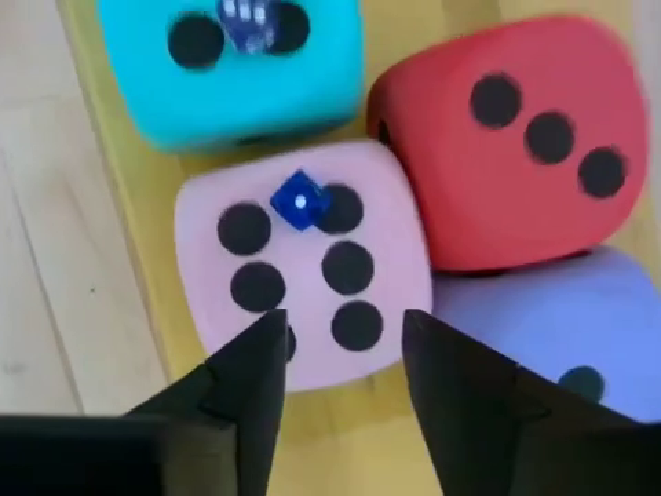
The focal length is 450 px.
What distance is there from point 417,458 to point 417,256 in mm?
150

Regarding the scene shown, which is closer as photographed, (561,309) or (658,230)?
(561,309)

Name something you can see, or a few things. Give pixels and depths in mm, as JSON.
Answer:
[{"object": "tiny blue die", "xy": [299, 203], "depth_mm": 131}]

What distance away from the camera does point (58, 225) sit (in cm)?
21.1

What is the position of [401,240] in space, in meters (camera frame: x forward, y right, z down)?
(0.146, 0.023, -0.002)

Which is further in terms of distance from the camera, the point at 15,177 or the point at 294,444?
the point at 294,444

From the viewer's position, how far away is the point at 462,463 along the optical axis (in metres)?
0.077

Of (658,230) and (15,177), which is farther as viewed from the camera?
(658,230)

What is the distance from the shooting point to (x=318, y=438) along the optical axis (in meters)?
0.239

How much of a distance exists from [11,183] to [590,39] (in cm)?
24.4

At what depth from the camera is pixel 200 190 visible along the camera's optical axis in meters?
0.144

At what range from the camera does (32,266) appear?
0.212m

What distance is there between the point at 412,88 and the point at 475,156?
3.1 cm

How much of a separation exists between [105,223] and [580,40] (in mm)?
207

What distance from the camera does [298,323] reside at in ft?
0.478

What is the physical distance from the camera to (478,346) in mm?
85

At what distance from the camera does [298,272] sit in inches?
5.65

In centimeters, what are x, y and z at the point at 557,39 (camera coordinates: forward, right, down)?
(14.4, 7.1, -6.5)
